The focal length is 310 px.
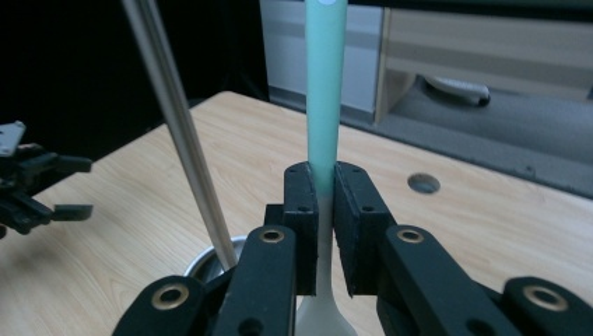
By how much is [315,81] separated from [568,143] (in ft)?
6.135

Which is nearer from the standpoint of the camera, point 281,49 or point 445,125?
point 445,125

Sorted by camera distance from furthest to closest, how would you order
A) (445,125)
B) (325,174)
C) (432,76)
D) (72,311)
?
1. (445,125)
2. (432,76)
3. (72,311)
4. (325,174)

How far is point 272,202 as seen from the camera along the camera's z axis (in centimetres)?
47.6

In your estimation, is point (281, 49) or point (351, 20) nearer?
point (351, 20)

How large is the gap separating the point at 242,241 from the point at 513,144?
5.077 ft

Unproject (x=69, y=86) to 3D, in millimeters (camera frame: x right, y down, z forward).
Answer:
(-944, -339, 1255)

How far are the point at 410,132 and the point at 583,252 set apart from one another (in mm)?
1296

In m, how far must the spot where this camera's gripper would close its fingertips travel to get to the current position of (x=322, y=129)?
0.028

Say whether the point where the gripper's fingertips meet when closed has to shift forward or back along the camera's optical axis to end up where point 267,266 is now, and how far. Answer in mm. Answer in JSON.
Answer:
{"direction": "back", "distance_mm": 52}

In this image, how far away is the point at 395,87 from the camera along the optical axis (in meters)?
1.723

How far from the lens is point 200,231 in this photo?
1.449 feet

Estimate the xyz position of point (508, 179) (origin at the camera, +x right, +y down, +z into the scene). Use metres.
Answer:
(0.333, 0.019, 0.473)

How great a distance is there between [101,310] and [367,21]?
1444 millimetres

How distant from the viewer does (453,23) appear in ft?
4.003

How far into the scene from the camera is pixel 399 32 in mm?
1362

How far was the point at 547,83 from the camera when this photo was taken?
3.771ft

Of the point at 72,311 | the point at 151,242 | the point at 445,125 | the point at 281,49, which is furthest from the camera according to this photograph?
the point at 281,49

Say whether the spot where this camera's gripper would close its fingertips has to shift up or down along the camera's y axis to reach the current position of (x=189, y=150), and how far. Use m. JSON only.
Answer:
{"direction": "up", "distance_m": 0.020}

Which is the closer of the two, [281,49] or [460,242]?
[460,242]

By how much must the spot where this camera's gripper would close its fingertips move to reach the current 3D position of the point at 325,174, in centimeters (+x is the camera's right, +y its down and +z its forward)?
(0.1, -0.4, -1.1)

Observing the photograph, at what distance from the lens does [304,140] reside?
1.973ft

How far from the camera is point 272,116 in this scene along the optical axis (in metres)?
0.681

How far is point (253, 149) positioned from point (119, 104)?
1180 millimetres

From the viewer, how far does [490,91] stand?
1.835 meters

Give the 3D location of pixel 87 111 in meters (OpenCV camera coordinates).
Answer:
(-0.928, -0.251, 1.342)

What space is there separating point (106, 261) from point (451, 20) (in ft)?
4.591
